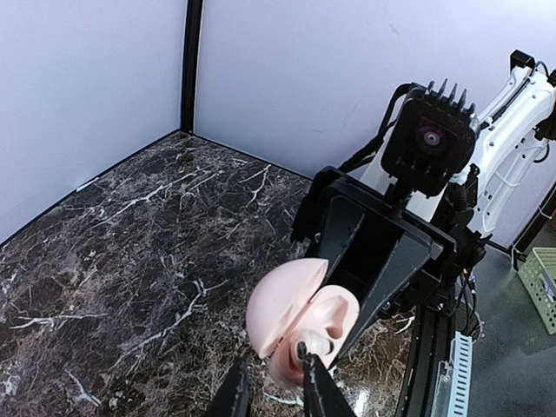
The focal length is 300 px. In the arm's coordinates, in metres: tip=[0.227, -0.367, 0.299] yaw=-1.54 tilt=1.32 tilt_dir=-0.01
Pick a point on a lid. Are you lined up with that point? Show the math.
Lid: at (282, 294)
Where the gripper would land if it went straight down: (276, 370)
Offset right in the image ~ 0.000 m
Offset up in the image ~ 0.022 m
Image right, in the arm's axes = (cos(yaw), sin(yaw)) = (cos(-1.54), sin(-1.54)) = (0.031, -1.000)
Image up, in the arm's axes = (-sin(yaw), cos(yaw)) = (1.000, 0.031)
Move = offset right * image right + offset up * image up = 0.000 * (0.031, -1.000) + 0.022 * (1.000, 0.031) = (0.022, 0.001) m
New position = tip + move = (0.227, -0.367) + (0.022, 0.001) = (0.249, -0.366) m
Length of the move = sqrt(0.022**2 + 0.001**2) = 0.022 m
Lined up (within 0.02 m)? 0.022 >= 0.02, so no
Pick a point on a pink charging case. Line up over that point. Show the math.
Pink charging case: at (288, 314)
Where the gripper would land if it went straight down: (276, 370)
Offset right in the image ~ 0.002 m
Offset up in the image ~ 0.016 m
Image right, in the arm's axes = (cos(yaw), sin(yaw)) = (cos(-1.54), sin(-1.54)) = (0.031, -1.000)
Image up, in the arm's axes = (-sin(yaw), cos(yaw)) = (1.000, 0.031)
Move = offset right * image right + offset up * image up = 0.002 * (0.031, -1.000) + 0.016 * (1.000, 0.031) = (0.016, -0.002) m
New position = tip + move = (0.227, -0.367) + (0.016, -0.002) = (0.243, -0.369) m
Length of the move = sqrt(0.016**2 + (-0.002)**2) = 0.016 m
Lined up already (within 0.02 m)? 0.016 < 0.02, so yes
